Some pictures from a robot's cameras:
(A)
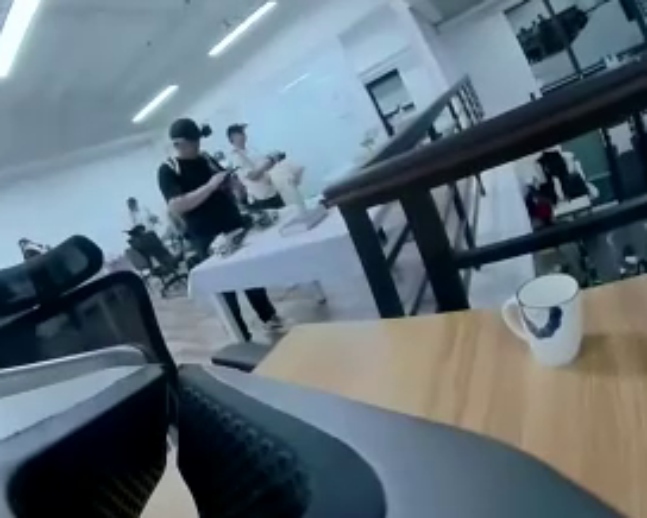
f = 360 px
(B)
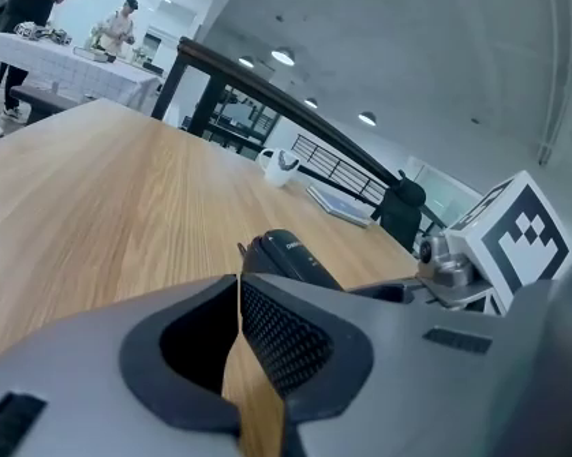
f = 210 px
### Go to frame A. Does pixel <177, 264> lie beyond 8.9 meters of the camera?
no

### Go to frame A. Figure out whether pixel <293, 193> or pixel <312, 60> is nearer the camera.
Pixel <293, 193> is nearer the lens.

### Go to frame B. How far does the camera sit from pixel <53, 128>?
It's 0.15 meters away.

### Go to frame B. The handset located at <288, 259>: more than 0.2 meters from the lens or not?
no

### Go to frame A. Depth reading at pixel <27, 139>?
Looks like 3.86 meters.

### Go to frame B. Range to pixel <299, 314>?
0.08 meters or so.

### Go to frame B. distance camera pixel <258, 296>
Pixel <258, 296> sits about 0.10 meters away.

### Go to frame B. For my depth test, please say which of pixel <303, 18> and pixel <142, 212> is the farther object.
Pixel <303, 18> is more distant.

